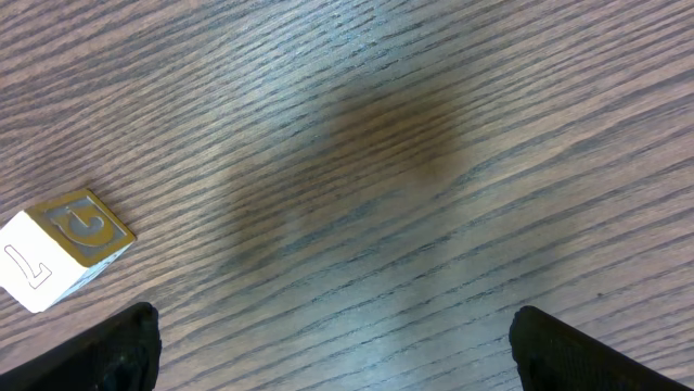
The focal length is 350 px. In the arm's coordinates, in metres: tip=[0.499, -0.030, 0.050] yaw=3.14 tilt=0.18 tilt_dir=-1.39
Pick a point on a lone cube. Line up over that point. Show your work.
Lone cube: at (63, 244)
Spot straight below the gripper: (348, 245)
Offset right in the image ≈ -0.098 m
Offset up in the image ≈ 0.010 m
Image right, in the arm's axes = (cos(yaw), sin(yaw)) = (cos(3.14), sin(3.14)) = (-1.000, 0.002)
Image up, in the arm's axes = (-sin(yaw), cos(yaw)) = (-0.002, -1.000)
Move = offset right × image right + offset up × image up = -0.098 × (-1.000, 0.002) + 0.010 × (-0.002, -1.000) = (0.098, -0.010) m
Goal = tip + move = (0.499, -0.030) + (0.098, -0.010) = (0.597, -0.040) m
Length of the move = √(0.098² + (-0.010)²) = 0.099 m
Lined up already (within 0.02 m)? 0.099 ≥ 0.02, so no
